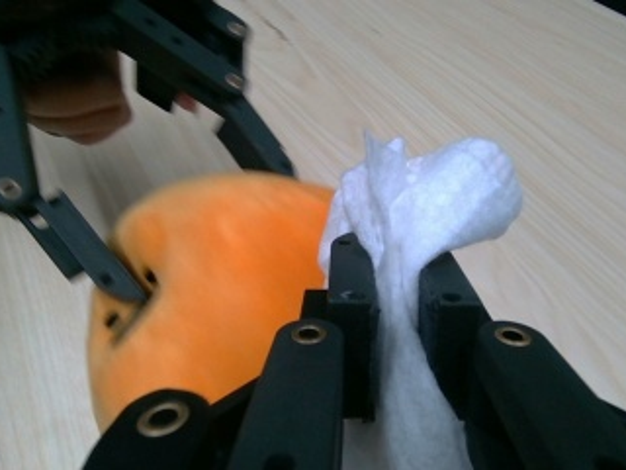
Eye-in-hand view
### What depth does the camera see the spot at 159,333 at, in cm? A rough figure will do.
11 cm.

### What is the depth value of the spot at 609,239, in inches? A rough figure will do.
10 in.

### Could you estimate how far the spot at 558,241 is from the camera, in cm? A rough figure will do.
24 cm.

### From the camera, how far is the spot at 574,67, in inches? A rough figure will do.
14 in.

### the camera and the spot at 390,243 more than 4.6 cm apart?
Yes.

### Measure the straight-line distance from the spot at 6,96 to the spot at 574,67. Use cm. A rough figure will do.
41 cm.

